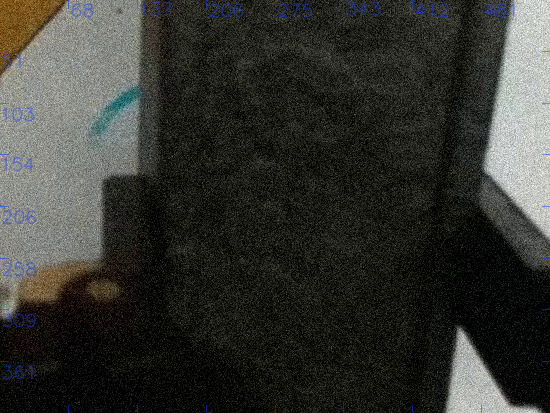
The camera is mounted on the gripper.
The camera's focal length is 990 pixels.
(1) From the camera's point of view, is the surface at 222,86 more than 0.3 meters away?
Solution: no
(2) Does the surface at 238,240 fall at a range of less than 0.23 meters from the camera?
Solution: yes
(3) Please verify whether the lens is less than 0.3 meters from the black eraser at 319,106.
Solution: yes
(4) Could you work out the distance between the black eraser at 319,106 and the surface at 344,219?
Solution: about 0.019 meters
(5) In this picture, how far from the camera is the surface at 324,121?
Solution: about 0.148 meters
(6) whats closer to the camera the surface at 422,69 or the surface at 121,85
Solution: the surface at 422,69
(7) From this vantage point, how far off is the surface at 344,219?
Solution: about 0.155 meters
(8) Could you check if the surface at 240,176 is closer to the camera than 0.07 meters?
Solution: no
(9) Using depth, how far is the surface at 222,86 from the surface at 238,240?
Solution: about 0.025 meters
